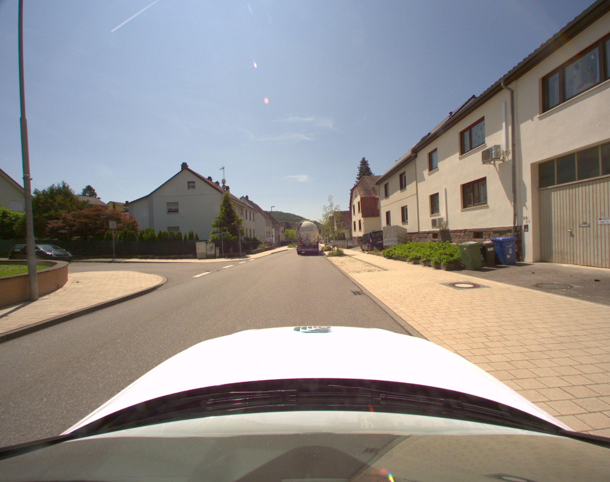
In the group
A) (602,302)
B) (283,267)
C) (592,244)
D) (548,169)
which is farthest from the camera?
(283,267)

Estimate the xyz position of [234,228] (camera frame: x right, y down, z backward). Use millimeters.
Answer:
(-7586, -1066, -23089)

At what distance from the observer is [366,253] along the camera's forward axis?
837 inches

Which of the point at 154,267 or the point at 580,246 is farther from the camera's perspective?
the point at 154,267

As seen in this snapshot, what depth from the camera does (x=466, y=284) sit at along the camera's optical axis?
6.65 metres

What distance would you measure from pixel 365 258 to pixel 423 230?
185 inches

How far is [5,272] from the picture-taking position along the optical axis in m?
8.04

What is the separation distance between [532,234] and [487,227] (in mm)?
2030

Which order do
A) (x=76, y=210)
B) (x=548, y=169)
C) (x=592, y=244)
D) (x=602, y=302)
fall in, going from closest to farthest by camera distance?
1. (x=602, y=302)
2. (x=592, y=244)
3. (x=548, y=169)
4. (x=76, y=210)

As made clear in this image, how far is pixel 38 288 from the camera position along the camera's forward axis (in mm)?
5876

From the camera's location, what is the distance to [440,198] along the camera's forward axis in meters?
14.2

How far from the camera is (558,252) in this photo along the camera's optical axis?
8.06 m

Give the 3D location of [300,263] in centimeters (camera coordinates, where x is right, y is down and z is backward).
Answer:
(-60, 160, -1585)

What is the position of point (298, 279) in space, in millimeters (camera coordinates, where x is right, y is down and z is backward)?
(-401, 1542, -8869)

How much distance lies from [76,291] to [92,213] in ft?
63.5

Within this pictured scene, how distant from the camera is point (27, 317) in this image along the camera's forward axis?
4.47m

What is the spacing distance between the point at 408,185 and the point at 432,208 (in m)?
3.70

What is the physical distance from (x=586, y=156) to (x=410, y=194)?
1069 centimetres

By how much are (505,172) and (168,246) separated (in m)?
23.1

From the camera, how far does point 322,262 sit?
16431 mm

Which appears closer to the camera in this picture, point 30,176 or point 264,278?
point 30,176

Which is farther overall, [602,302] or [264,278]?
[264,278]

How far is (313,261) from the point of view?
56.6ft
